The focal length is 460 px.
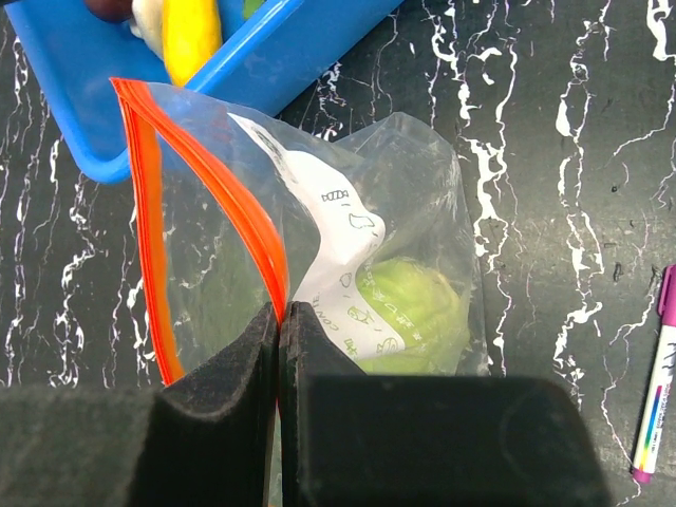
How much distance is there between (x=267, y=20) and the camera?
11.45 inches

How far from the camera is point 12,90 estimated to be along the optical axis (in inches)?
22.87

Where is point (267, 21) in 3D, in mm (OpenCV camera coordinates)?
(-45, -148, 291)

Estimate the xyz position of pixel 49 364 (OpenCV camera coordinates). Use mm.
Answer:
(-339, 131, 510)

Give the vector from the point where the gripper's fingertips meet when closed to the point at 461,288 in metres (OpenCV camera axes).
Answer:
(0.108, 0.007, 0.195)

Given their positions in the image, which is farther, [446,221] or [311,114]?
[311,114]

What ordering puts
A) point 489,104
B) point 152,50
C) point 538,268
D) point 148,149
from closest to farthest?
point 148,149, point 538,268, point 489,104, point 152,50

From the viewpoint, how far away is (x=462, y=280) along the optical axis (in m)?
0.345

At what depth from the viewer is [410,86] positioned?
1.260 feet

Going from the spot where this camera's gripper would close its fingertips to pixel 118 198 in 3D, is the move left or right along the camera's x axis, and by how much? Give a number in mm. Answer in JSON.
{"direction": "left", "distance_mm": 225}

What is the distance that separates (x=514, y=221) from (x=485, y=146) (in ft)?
0.204

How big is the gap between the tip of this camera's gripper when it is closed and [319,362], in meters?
0.056

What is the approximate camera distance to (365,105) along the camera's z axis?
0.396 meters

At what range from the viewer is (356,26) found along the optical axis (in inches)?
14.74

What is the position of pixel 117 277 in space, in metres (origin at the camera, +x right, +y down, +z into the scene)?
(-0.240, 0.026, 0.482)

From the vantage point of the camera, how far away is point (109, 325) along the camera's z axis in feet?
1.579

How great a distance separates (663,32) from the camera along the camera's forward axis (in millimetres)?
324

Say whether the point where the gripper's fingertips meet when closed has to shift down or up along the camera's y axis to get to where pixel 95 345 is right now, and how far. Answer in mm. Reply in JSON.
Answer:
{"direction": "down", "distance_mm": 84}

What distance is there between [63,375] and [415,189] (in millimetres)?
445

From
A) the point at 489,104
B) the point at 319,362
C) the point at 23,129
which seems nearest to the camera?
the point at 319,362

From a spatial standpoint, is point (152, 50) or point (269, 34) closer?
point (269, 34)

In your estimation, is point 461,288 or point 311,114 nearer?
point 461,288

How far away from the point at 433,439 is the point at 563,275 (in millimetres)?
335

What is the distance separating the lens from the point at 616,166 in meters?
0.326

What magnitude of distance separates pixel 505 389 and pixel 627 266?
13.24 inches

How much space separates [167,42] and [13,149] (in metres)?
0.315

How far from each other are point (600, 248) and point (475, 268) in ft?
0.270
